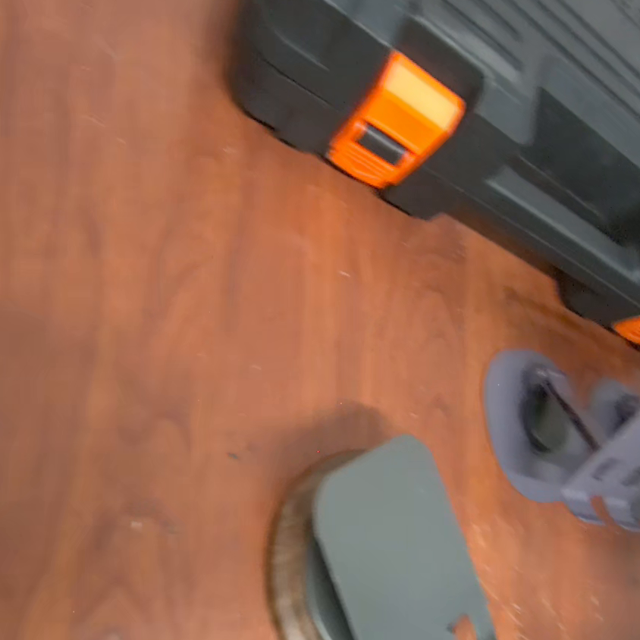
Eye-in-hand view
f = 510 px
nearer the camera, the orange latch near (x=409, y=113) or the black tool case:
the orange latch
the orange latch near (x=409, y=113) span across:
1.5 inches
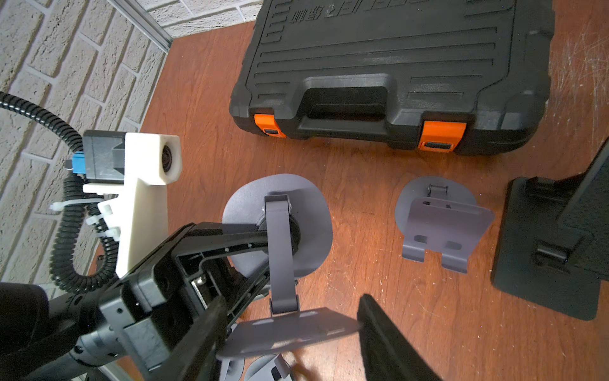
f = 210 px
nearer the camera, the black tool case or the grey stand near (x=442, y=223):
the grey stand
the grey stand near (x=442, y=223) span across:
3.7 inches
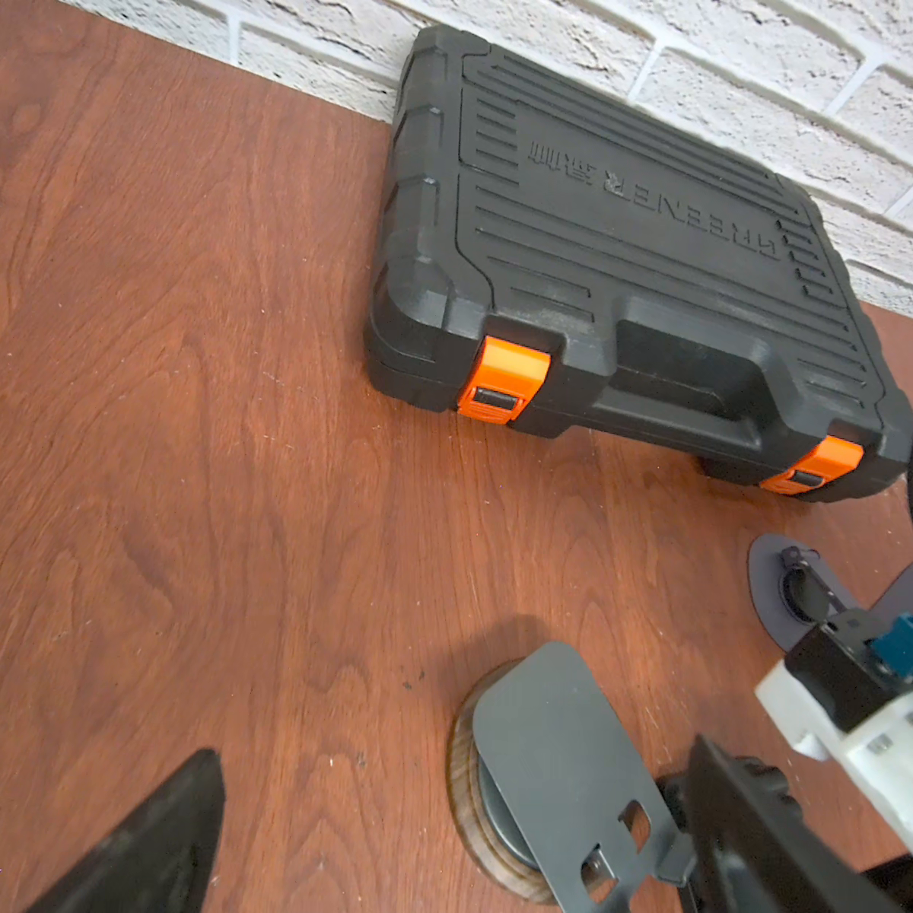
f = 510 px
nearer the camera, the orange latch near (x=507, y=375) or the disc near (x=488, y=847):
the disc
